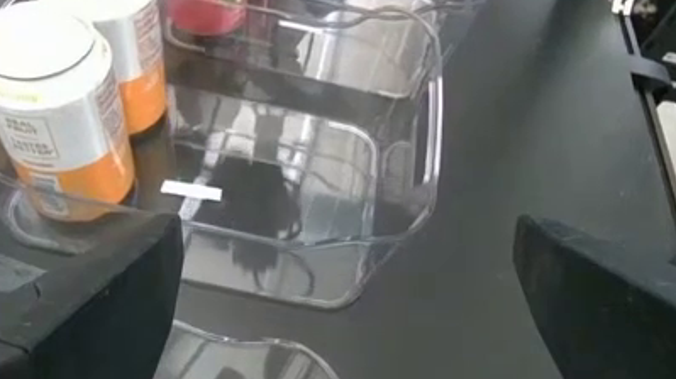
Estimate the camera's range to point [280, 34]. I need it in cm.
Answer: approximately 46.8 cm
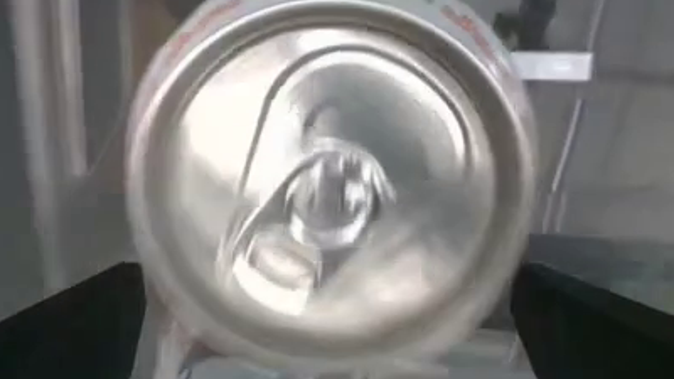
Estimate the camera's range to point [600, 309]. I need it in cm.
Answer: approximately 8.7 cm
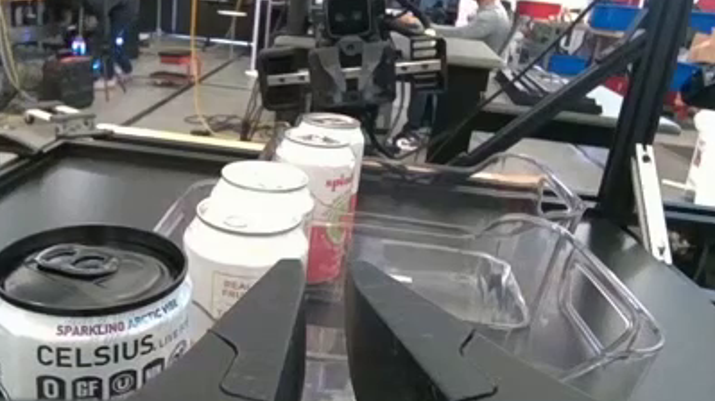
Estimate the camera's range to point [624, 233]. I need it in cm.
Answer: approximately 78.6 cm
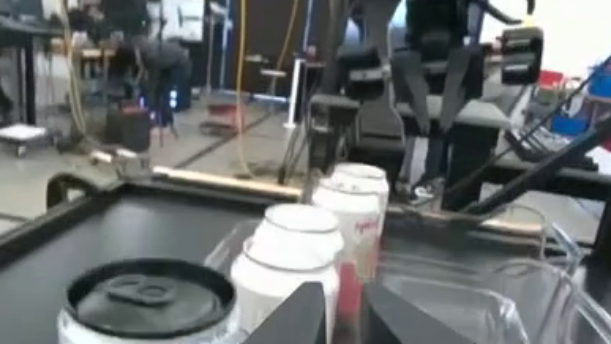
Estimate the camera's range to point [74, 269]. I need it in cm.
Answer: approximately 54.7 cm
